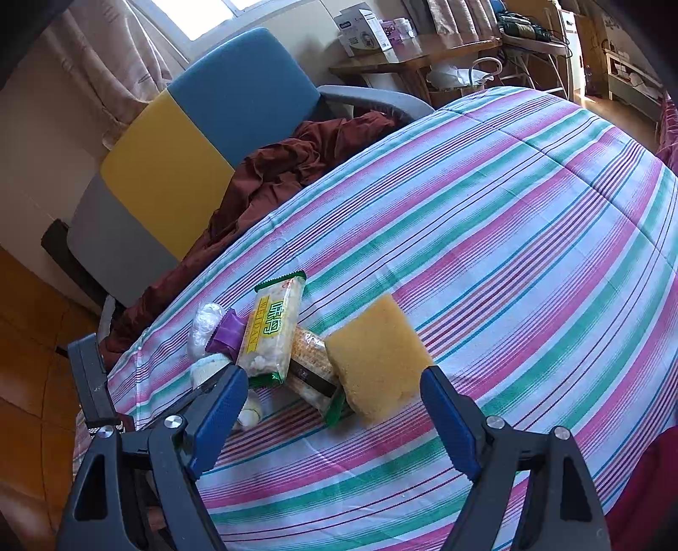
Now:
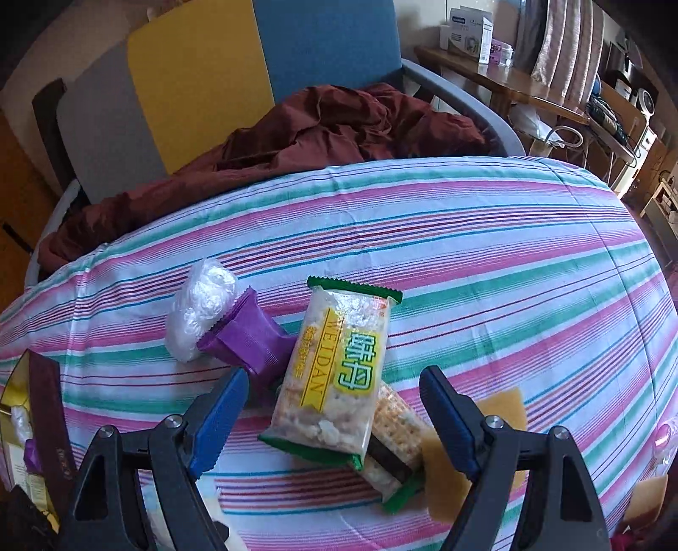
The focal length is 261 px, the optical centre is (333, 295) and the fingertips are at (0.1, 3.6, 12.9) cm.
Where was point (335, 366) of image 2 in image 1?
[262, 325]
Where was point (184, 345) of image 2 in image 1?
[199, 354]
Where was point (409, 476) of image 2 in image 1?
[334, 392]
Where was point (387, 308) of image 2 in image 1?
[294, 283]
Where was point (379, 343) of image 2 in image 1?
[286, 303]
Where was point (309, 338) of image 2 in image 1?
[252, 317]
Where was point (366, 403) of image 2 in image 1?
[278, 339]
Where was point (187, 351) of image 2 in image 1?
[201, 357]
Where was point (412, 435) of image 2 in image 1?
[326, 359]
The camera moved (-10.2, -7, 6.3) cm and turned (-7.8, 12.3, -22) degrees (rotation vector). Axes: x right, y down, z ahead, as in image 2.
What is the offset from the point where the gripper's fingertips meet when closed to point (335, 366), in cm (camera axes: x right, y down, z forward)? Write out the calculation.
Match in image 1: (262, 325)
Lens distortion: small
Without the rotation = (262, 325) rotated by (7.8, -12.3, 22) degrees = (198, 248)
Parallax in x = 198 − 335 = -137 px
Pixels from centre = 198 − 333 = -135 px
Depth = (focal length × move right − pixels from centre × move ahead) / parallax = (261 × (-10.2) − (-135) × 6.3) / (-137) = (-2662.2 − (-850.5)) / (-137) = -1811.7 / (-137) = 13.2 cm
Right of the camera = (x − centre x) × depth / focal length = (335 − 333) × 13.2 / 261 = 0.1 cm
Down from the camera = (y − centre y) × depth / focal length = (366 − 295) × 13.2 / 261 = 3.6 cm
From the fingertips = (right, down, depth) − fingertips = (0.1, 3.6, 13.2) − (0.1, 3.6, 12.9) = (0.0, 0.0, 0.3) cm
Would the fingertips close on that exact spot? yes
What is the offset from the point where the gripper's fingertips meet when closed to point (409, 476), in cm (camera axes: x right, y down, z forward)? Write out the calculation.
Match in image 1: (334, 392)
Lens distortion: too large to triangulate
Depth ≈ 11.7 cm
Right of the camera ≈ 4.3 cm
Down from the camera ≈ 10.2 cm
From the fingertips = (right, down, depth) − fingertips = (4.3, 10.2, 11.7) − (0.1, 3.6, 12.9) = (4.2, 6.6, -1.2) cm
Would the fingertips close on that exact spot? no
